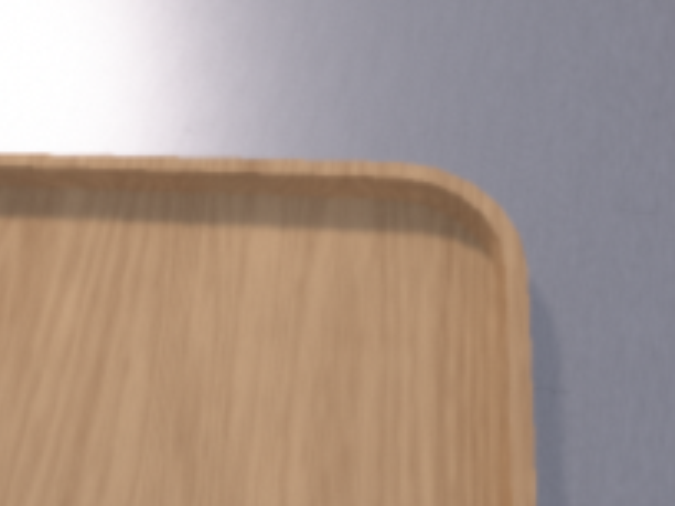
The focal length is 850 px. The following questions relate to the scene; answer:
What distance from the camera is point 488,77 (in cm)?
34.4

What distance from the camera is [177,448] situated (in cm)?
25.2

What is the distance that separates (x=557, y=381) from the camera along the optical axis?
27.5 centimetres

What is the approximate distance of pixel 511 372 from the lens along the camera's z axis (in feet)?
0.85

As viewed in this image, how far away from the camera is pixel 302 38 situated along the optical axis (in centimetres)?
35.4

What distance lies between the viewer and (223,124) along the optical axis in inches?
12.96
